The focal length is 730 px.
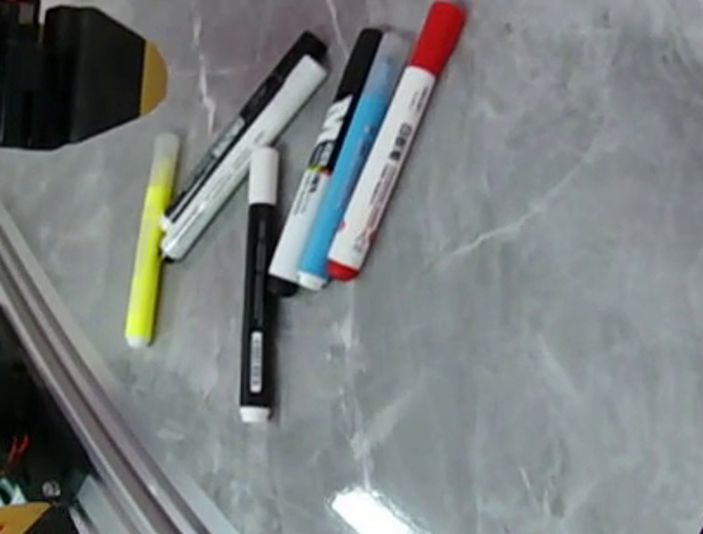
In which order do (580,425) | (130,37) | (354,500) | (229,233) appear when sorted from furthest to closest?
1. (229,233)
2. (354,500)
3. (130,37)
4. (580,425)

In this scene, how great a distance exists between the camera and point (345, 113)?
0.364m

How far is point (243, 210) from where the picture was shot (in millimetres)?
409

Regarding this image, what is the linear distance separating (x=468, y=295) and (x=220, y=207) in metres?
0.163

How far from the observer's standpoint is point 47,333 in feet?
1.616

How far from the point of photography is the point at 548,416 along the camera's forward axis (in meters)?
0.284

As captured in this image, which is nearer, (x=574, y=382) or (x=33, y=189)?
(x=574, y=382)

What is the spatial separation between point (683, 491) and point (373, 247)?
0.183 metres

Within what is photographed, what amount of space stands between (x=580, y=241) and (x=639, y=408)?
0.074m

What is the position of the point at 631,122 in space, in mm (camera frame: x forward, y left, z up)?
(291, -119, 60)

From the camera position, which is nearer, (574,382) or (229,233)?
(574,382)

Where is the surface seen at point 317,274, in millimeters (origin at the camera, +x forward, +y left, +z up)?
(352, 16, -4)

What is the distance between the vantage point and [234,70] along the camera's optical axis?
44.3 centimetres

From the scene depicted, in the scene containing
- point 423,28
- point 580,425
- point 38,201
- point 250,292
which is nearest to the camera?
point 580,425

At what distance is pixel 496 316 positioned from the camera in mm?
308

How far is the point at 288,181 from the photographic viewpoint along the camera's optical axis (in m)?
0.394

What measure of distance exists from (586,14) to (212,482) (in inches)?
11.88

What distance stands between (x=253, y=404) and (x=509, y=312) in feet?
0.442

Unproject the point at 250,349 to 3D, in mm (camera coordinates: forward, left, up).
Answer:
(363, 50, -41)

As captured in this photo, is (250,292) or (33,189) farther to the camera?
(33,189)

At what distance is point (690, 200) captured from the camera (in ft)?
0.884

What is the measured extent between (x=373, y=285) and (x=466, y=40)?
0.129 meters

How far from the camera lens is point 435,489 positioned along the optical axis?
30.5 cm
